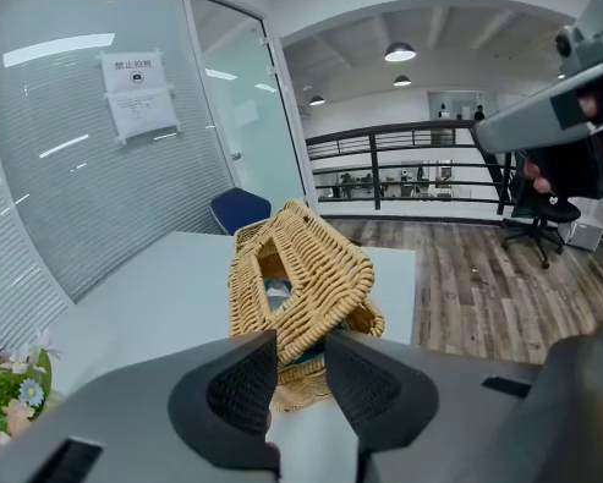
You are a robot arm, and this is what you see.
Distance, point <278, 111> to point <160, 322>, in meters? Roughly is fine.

2.00 m

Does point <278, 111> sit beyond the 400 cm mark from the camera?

No

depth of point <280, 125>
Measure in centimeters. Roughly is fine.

173 cm

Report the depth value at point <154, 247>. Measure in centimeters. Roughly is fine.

69 cm

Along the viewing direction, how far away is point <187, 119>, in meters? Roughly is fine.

0.82 m

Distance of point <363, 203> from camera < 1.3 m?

No

